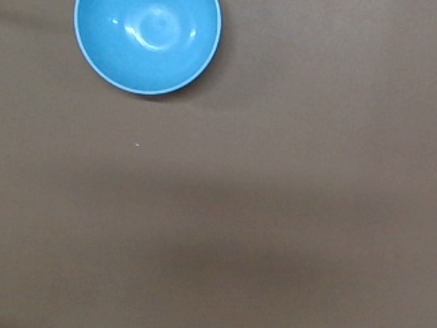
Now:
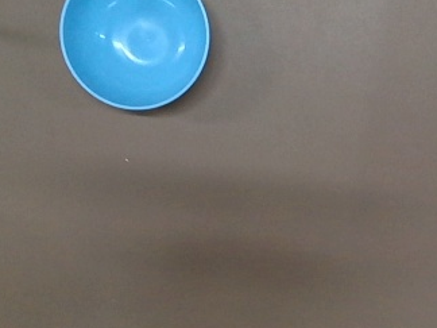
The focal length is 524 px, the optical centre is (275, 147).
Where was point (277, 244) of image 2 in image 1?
[283, 229]
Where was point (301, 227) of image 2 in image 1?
[307, 212]
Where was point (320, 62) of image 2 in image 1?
[328, 51]
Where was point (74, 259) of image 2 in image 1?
[84, 242]
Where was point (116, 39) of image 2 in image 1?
[129, 25]
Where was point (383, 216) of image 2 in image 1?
[388, 203]
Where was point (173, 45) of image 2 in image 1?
[184, 31]
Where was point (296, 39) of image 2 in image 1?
[304, 28]
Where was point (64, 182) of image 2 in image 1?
[75, 166]
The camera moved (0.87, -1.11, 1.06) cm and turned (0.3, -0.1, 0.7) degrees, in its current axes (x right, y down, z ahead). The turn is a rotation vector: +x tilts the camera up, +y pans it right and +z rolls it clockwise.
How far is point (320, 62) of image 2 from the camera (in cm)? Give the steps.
Same point in image 1: (328, 51)
Lens distortion: small
Corrected for the turn = (328, 51) rotated by (-0.3, 0.1, -0.7) degrees = (328, 53)
Parallax in y = 53 - 62 = -9 px, too small to triangulate
Depth by eye ≈ 52.5 cm
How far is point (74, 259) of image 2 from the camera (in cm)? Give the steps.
Same point in image 1: (84, 242)
Lens distortion: small
Corrected for the turn = (84, 242) rotated by (-0.3, 0.1, -0.7) degrees = (86, 247)
Parallax in x = 86 - 74 = 12 px
Pixels from centre = 86 - 275 = -189 px
Depth = (focal length * move right - pixels from centre * move ahead) / parallax = (524 * 0.87 - (-189) * 1.06) / 12 = (455.88 - (-200.34)) / 12 = 656.22 / 12 = 54.7 cm
